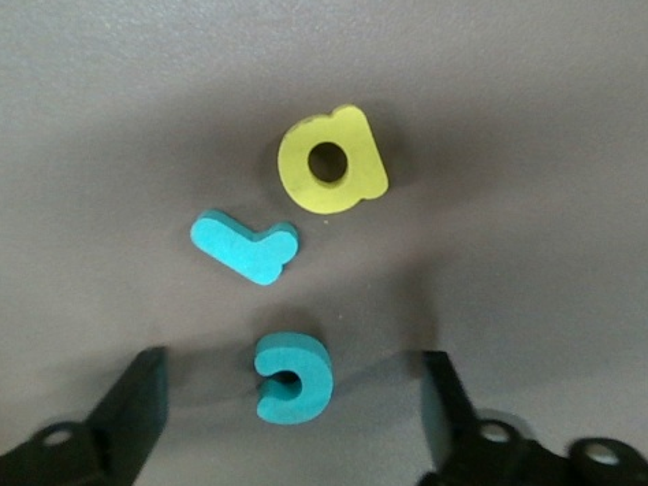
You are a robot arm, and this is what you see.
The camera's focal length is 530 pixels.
the yellow letter @ (345, 129) depth ... 13.1 centimetres.
the yellow letter @ (345, 129) real width ... 2.5 centimetres.
